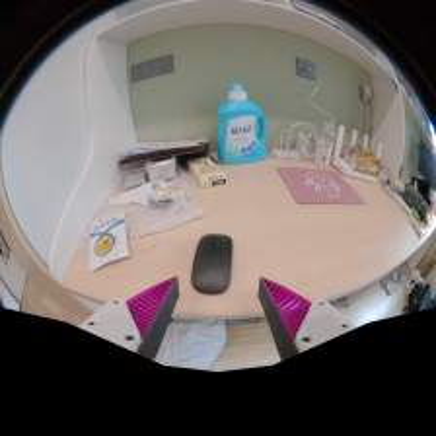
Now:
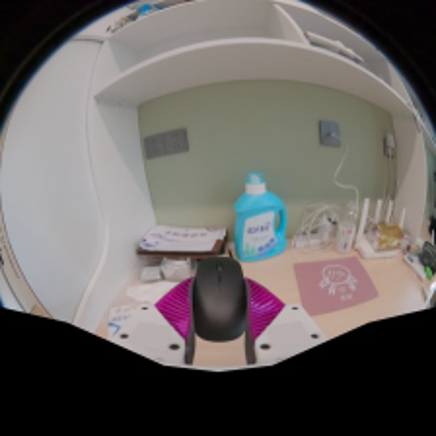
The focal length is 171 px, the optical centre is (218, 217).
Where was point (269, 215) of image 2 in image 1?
[251, 118]
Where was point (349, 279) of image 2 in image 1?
[332, 184]
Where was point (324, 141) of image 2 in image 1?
[300, 73]
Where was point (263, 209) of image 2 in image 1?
[245, 112]
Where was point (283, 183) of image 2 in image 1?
[262, 100]
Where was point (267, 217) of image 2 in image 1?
[249, 120]
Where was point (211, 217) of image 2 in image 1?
[192, 128]
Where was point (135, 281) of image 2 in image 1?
[118, 190]
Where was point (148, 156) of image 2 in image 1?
[134, 80]
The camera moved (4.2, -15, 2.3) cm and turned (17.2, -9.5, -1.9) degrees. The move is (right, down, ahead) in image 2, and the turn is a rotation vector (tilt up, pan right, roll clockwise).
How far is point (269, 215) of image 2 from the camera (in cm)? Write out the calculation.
In image 1: (251, 118)
Lens distortion: too large to triangulate
Depth ≈ 48.3 cm
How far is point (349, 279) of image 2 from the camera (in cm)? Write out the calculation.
In image 1: (332, 184)
Lens distortion: too large to triangulate
Depth ≈ 36.5 cm
